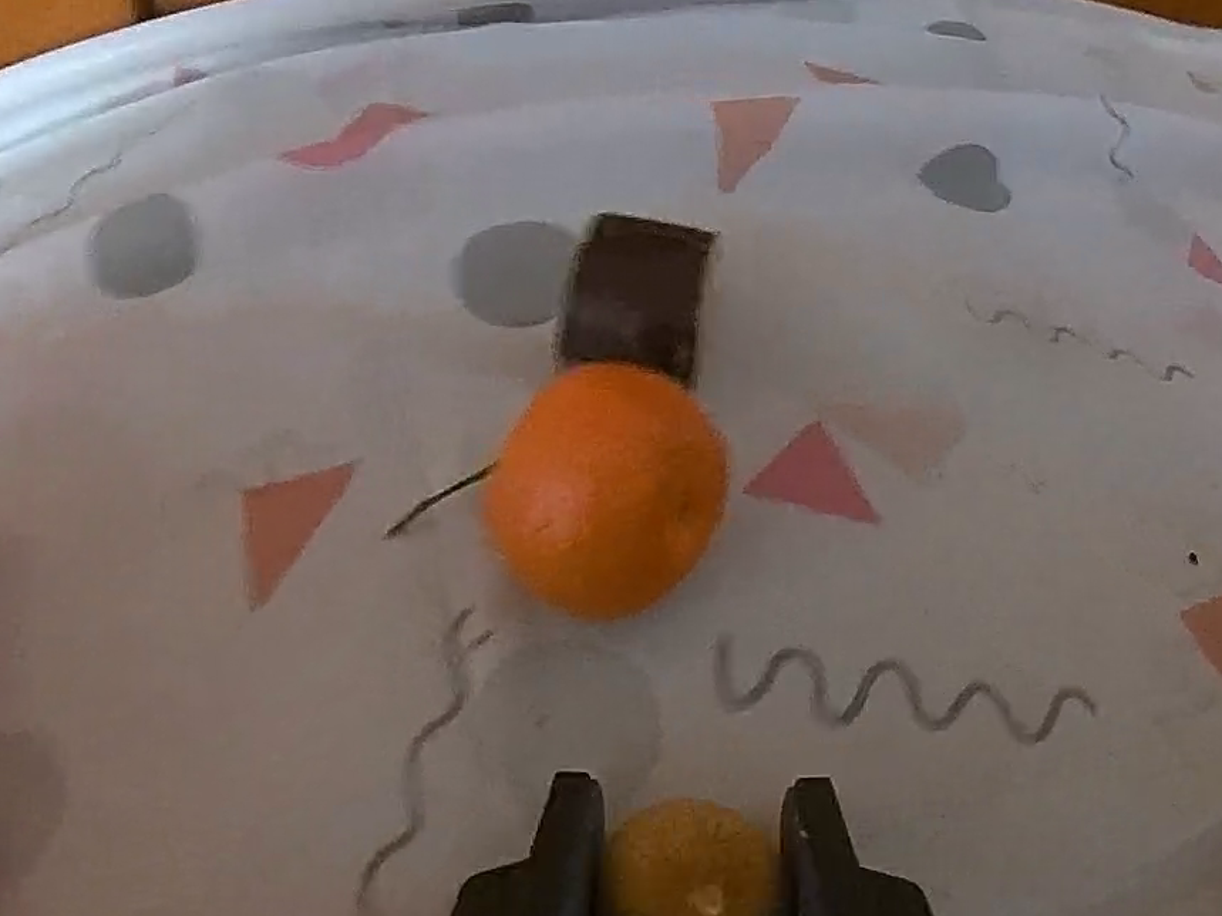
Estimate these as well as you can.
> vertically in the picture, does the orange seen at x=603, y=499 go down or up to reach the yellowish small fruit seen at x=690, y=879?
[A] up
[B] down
B
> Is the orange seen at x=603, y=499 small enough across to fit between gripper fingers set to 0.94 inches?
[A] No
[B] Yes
A
